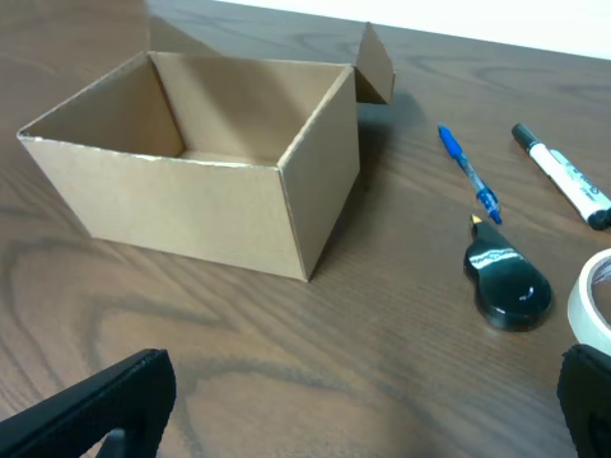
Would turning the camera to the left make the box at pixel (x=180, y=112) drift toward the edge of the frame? No.
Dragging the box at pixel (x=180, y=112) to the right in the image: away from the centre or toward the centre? Toward the centre.
